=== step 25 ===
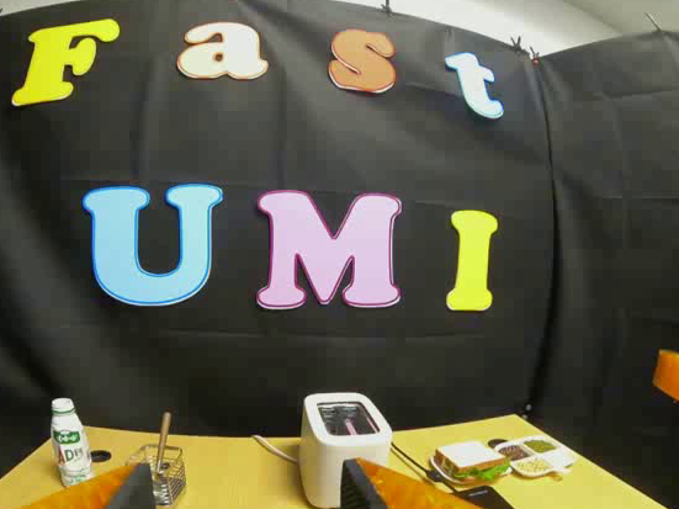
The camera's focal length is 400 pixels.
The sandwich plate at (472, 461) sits 604 millimeters from the camera.
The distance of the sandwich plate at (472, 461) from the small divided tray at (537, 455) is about 185 millimeters.
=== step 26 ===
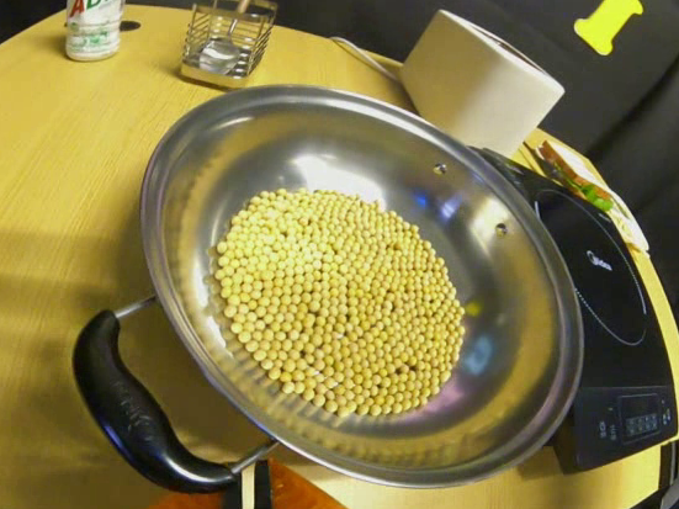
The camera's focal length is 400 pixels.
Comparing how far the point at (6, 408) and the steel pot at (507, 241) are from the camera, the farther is the steel pot at (507, 241).
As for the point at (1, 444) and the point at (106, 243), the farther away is the point at (106, 243).
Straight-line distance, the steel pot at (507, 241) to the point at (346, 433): 199 millimeters.
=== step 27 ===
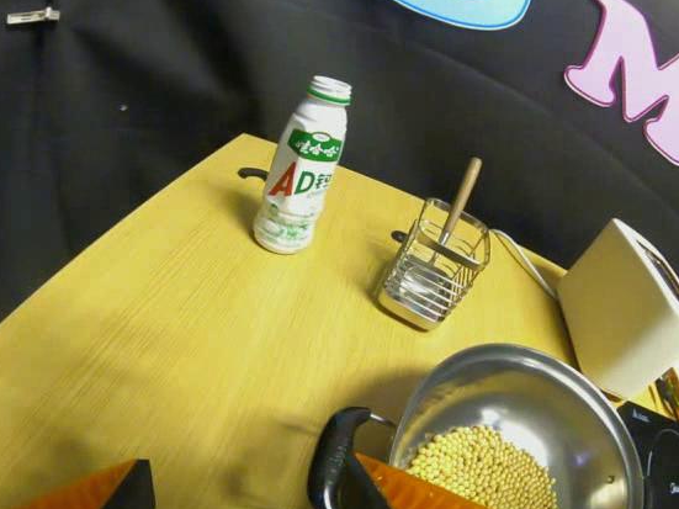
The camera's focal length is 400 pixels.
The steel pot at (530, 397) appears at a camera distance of 313 millimeters.
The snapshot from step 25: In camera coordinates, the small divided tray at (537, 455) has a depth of 649 millimeters.
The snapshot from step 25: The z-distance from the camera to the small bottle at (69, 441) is 463 millimeters.
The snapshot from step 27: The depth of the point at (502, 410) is 311 millimeters.
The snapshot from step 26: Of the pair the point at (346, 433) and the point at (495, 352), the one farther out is the point at (495, 352).
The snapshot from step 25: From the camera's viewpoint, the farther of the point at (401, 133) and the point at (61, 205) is the point at (401, 133).
